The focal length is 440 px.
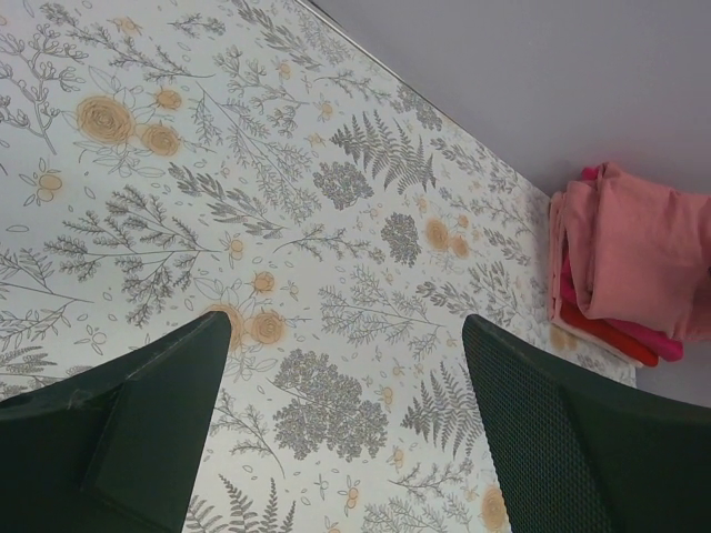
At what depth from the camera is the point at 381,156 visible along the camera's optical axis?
498mm

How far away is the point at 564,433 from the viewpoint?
7.9 cm

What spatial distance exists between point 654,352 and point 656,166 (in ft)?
0.931

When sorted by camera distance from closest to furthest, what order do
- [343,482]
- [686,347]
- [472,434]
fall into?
[343,482], [472,434], [686,347]

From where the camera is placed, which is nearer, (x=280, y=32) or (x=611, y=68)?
(x=280, y=32)

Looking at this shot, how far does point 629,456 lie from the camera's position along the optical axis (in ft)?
0.201

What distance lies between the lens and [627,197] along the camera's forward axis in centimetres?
61.5

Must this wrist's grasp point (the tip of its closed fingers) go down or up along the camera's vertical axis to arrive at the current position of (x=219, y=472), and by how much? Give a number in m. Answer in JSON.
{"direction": "down", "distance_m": 0.132}

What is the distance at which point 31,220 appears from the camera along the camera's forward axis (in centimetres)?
28.7

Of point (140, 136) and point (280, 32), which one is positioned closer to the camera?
point (140, 136)

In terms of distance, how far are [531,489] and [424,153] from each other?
19.42 inches

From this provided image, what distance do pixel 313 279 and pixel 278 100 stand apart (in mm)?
181

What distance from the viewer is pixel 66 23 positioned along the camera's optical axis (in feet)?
1.075

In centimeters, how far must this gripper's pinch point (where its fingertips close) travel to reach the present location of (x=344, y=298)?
27.3

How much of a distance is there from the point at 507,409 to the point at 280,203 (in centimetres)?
32.7

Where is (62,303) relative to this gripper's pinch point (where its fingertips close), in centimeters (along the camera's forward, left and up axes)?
(13.7, 18.8, -0.4)

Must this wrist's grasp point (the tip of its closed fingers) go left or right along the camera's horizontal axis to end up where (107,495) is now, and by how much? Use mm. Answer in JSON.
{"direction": "left", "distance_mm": 41}

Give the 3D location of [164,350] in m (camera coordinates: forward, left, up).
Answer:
(0.106, 0.044, -0.019)

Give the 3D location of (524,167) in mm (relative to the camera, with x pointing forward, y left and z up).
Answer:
(667, -274, 159)

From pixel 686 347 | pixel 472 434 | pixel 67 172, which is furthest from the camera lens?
pixel 686 347

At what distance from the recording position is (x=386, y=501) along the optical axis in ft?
1.308

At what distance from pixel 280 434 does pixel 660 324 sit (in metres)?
0.557

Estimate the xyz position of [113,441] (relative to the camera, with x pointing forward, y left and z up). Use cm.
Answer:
(7.9, 4.3, -3.1)

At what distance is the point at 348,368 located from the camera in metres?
0.407

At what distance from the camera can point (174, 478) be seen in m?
0.106

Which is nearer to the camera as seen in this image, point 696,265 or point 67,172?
point 67,172

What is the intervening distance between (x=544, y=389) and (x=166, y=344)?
8.9 cm
